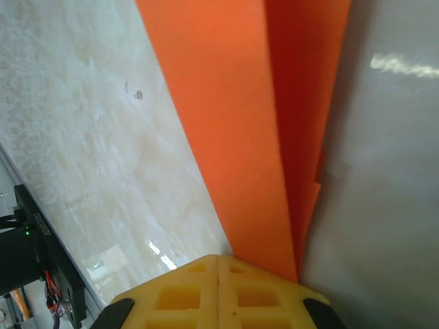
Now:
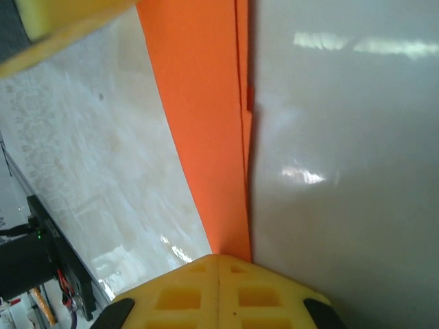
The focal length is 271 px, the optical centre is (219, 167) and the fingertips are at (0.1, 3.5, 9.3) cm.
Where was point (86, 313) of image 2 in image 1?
[74, 321]
